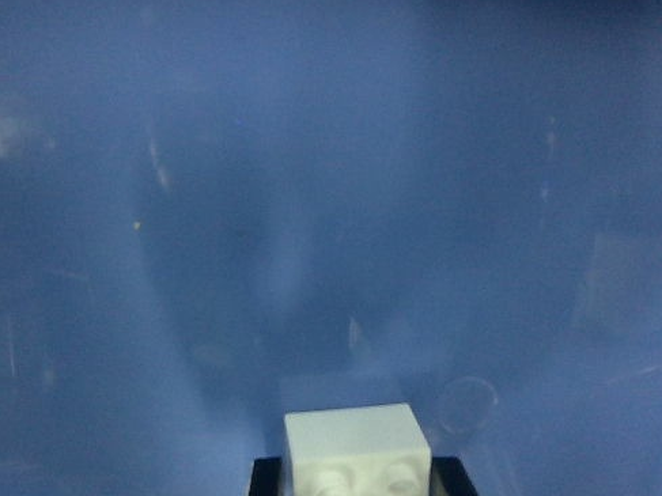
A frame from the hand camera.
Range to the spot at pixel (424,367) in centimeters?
16 centimeters

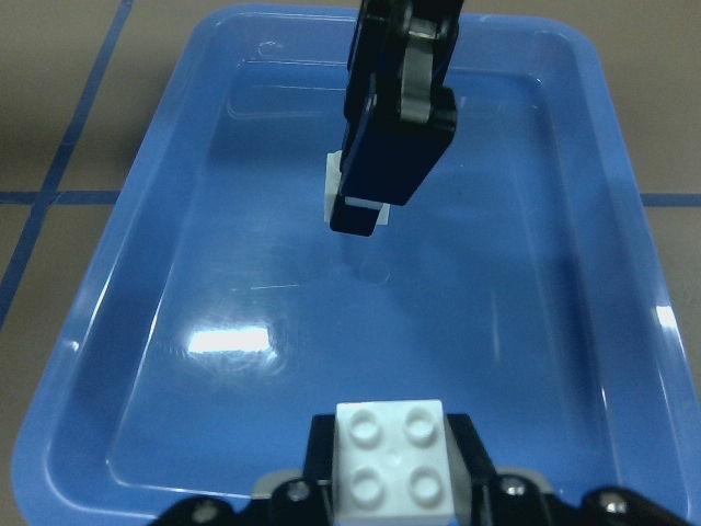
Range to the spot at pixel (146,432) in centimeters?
22 centimeters

